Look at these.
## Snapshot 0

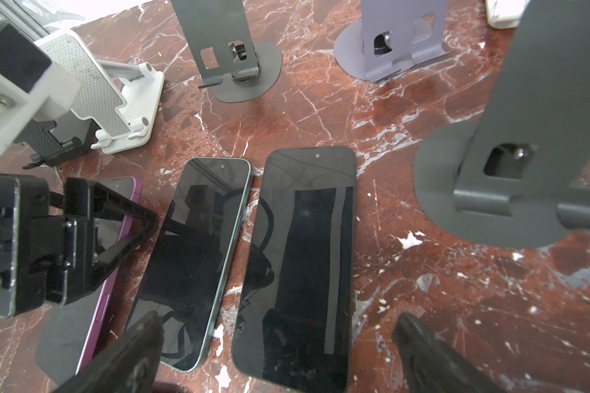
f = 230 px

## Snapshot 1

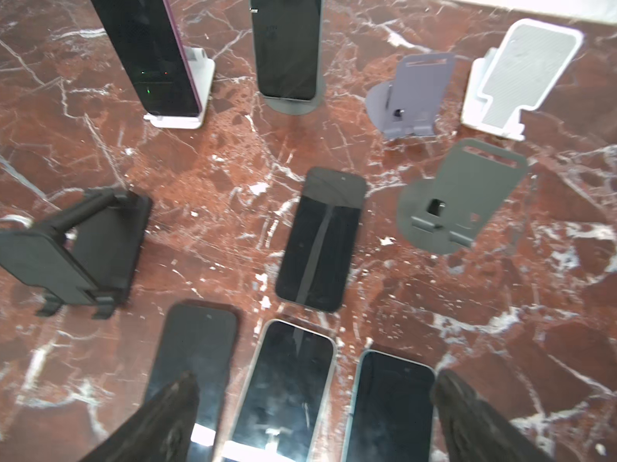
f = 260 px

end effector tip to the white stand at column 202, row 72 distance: 16 inches.
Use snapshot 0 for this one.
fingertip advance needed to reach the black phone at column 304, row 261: 2 inches.
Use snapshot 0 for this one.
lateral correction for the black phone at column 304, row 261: Right.
